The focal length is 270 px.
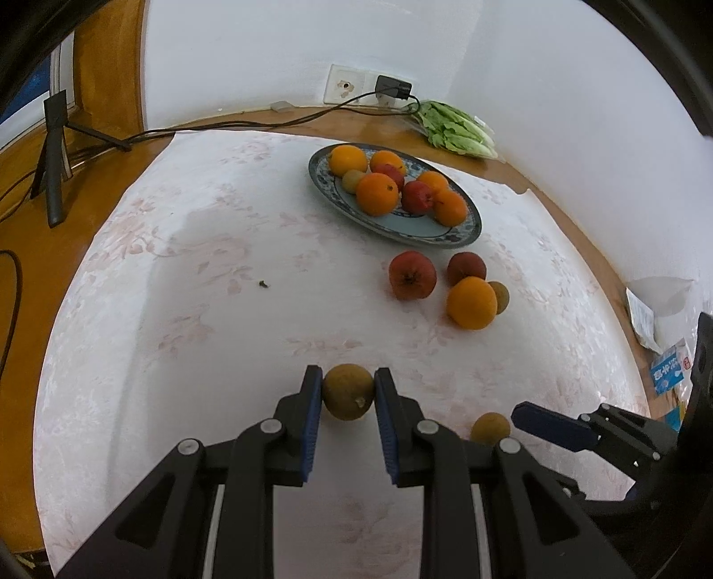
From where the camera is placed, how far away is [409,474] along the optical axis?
0.064 m

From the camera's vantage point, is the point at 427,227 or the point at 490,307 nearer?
the point at 490,307

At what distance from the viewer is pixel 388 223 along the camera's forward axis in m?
0.216

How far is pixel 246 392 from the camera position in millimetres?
121

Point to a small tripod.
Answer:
(55, 151)

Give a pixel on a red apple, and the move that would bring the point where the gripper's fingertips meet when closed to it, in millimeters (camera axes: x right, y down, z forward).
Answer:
[411,275], offset (40, -52, 29)

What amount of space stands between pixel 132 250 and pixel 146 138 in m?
0.254

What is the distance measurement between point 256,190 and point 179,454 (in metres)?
0.208

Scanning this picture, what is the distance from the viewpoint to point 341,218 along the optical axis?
212mm

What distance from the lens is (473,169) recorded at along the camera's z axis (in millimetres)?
408

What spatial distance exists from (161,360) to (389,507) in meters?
0.134

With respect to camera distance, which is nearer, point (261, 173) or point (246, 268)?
point (246, 268)

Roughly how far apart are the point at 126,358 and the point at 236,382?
0.214ft

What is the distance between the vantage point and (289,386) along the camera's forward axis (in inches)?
5.05

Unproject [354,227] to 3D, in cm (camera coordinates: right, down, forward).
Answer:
(0.7, -6.0, 20.9)

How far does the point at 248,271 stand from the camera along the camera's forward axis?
161 mm

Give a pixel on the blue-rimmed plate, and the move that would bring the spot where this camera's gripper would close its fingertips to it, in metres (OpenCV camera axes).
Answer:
(463, 234), offset (0.108, -0.098, 0.098)

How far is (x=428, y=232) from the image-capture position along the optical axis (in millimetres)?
225

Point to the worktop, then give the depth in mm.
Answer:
(200,290), 145 mm

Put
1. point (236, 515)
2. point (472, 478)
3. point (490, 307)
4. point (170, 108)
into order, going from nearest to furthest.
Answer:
1. point (236, 515)
2. point (472, 478)
3. point (490, 307)
4. point (170, 108)

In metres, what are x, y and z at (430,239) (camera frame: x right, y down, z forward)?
(0.070, -0.053, 0.215)
